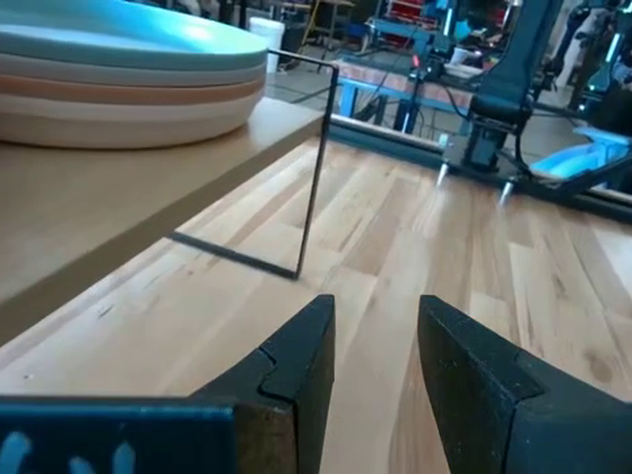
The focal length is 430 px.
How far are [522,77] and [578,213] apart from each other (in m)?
0.234

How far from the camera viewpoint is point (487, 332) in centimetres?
8.0

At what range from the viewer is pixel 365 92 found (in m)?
1.823

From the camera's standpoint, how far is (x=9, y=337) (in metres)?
0.104

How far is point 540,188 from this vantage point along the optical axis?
0.676 m

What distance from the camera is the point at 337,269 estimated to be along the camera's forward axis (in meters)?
0.403

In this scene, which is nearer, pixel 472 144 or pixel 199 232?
pixel 199 232

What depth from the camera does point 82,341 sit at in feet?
0.928

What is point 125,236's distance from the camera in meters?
0.135

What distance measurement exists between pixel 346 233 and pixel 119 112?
325 mm

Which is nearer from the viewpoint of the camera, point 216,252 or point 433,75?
point 216,252

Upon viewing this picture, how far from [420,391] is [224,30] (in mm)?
276

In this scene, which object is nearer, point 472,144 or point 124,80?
point 124,80

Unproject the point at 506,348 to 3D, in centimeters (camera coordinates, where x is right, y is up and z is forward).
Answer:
(3.4, -2.0, 7.3)

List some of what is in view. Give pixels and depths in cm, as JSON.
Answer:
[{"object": "pale green plate", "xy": [92, 79], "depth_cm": 15.4}]

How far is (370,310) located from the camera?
0.357 m

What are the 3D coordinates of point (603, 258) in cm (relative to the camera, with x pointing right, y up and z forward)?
(37.2, -2.8, 52.4)

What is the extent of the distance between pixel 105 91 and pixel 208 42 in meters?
0.151
